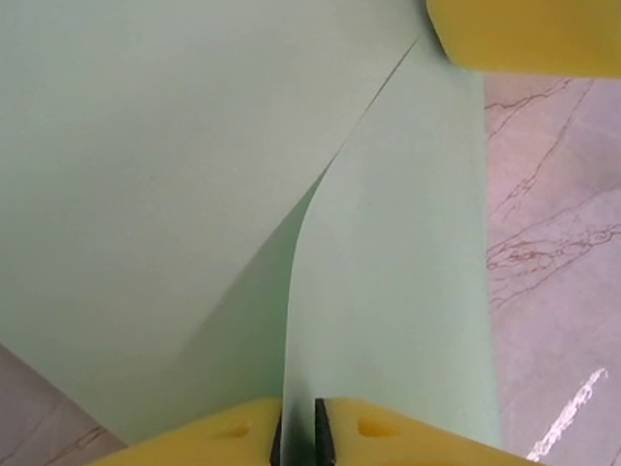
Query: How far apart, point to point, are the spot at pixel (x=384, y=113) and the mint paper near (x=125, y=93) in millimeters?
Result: 43 mm
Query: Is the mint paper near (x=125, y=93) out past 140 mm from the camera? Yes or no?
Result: no
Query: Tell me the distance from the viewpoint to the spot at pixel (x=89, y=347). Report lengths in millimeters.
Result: 83 mm
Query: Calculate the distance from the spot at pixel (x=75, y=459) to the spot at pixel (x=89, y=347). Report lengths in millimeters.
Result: 15 mm
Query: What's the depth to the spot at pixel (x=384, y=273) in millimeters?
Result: 102 mm
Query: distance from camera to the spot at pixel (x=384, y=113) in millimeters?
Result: 102 mm
